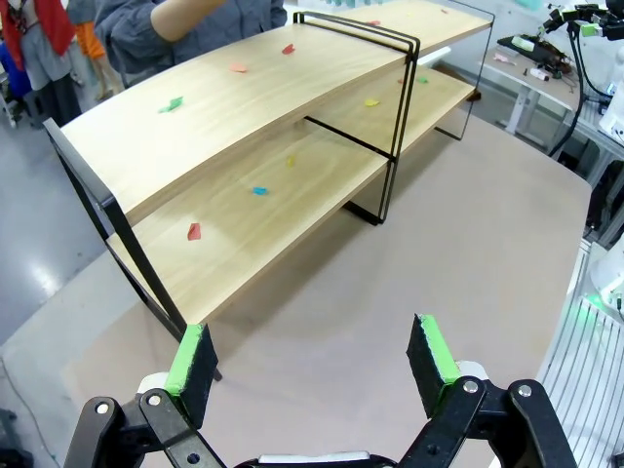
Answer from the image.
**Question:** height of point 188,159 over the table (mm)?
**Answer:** 340 millimetres

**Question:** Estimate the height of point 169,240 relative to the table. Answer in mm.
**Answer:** 161 millimetres

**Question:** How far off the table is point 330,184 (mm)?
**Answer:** 159 millimetres

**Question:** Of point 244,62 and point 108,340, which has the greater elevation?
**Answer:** Point 244,62

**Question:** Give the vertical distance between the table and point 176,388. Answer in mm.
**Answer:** 397 millimetres

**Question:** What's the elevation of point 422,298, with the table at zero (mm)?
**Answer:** 0 millimetres

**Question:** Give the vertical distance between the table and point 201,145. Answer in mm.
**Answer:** 340 millimetres

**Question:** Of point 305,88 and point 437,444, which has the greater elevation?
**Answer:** Point 437,444

